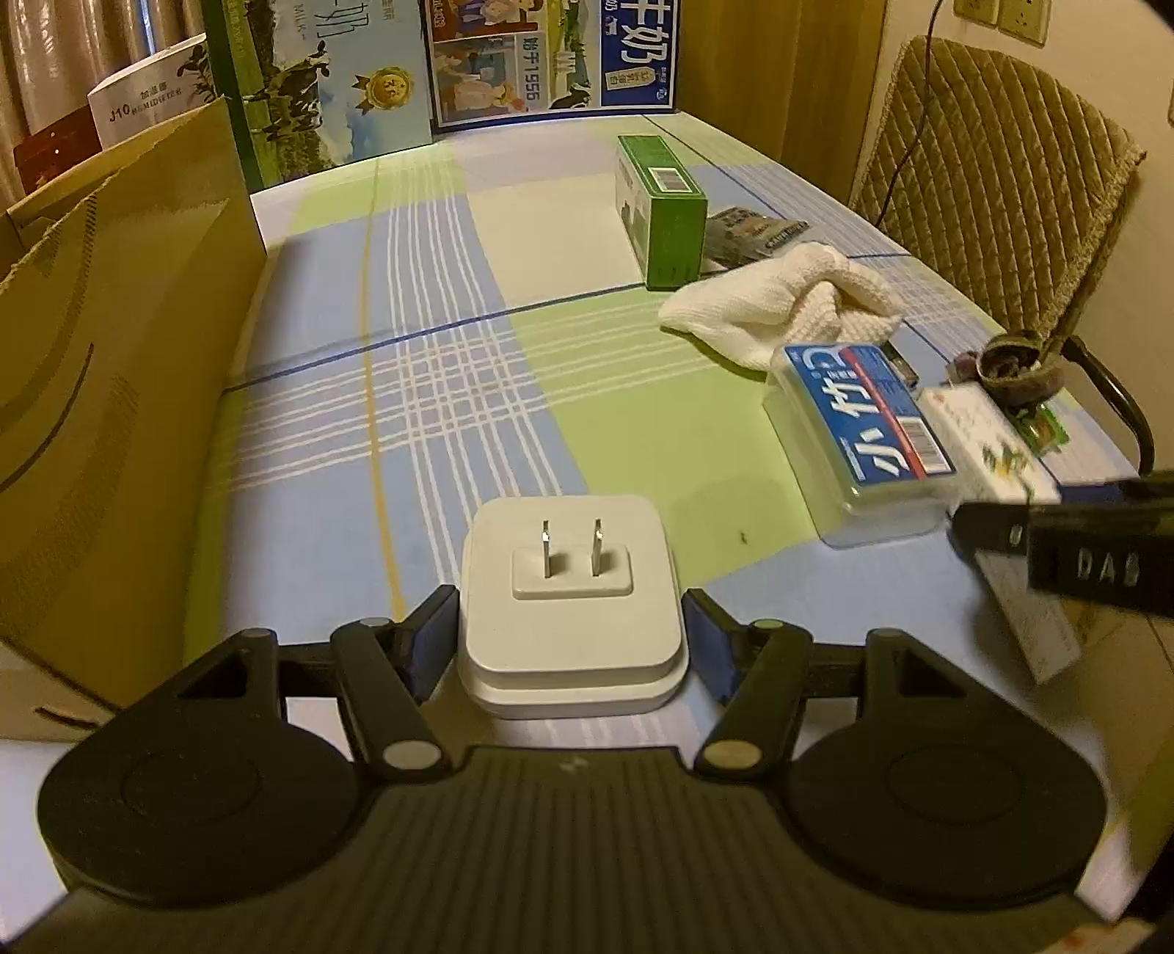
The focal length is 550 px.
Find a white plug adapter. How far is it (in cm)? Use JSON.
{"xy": [571, 624], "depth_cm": 13.1}
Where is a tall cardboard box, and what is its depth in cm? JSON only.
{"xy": [110, 410], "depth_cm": 13.4}
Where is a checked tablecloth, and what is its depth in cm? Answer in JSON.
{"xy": [440, 351], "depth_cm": 25.8}
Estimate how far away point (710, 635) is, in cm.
11.9
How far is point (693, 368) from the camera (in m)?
0.247
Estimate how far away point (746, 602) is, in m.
0.171
